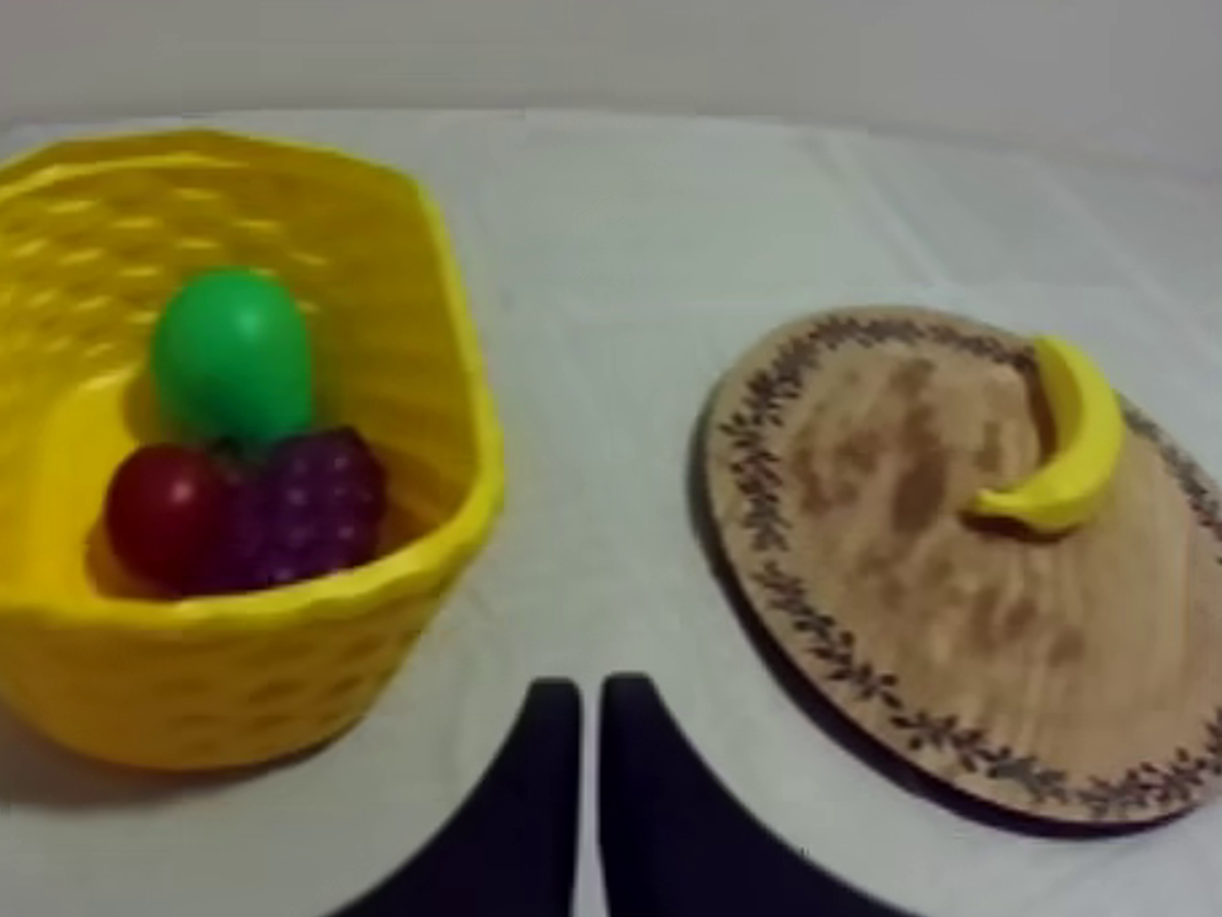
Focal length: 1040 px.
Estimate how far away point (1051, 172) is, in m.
0.689
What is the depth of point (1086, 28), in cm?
68.5
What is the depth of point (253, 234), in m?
0.403
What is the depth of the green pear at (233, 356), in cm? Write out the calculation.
True size ≈ 6.5 cm
Opposite edges: (233, 269), (233, 441)
Size in the image = 441 - 269 = 172 px
Distance = focal length * true size / size in the image = 1040 * 6.5 / 172 = 39.3 cm
